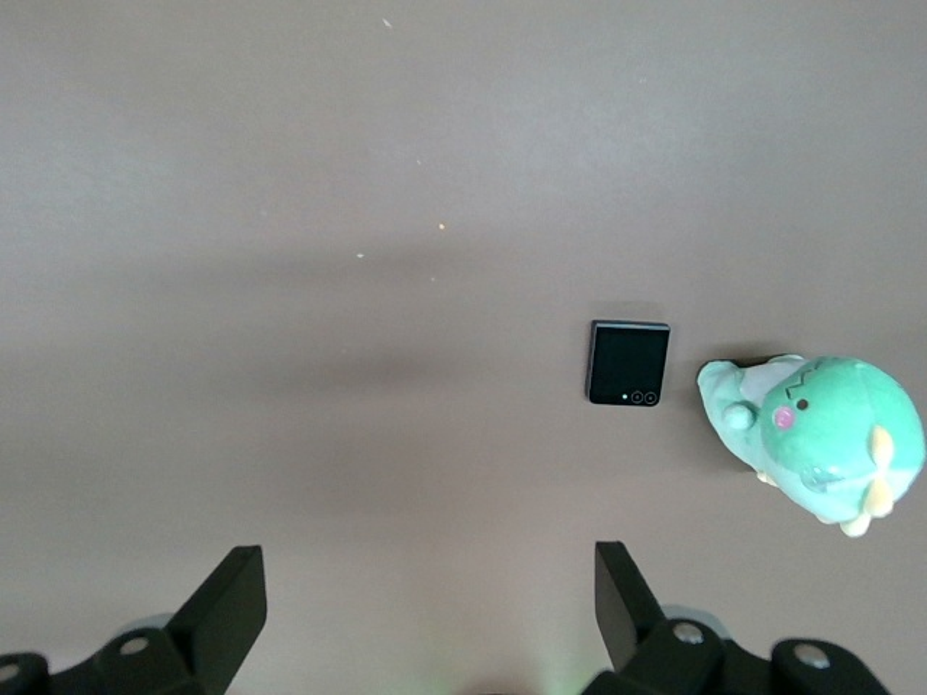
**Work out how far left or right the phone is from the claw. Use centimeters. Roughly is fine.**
17 centimeters right

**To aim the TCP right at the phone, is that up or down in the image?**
up

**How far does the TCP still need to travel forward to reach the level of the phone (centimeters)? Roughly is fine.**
39 centimeters

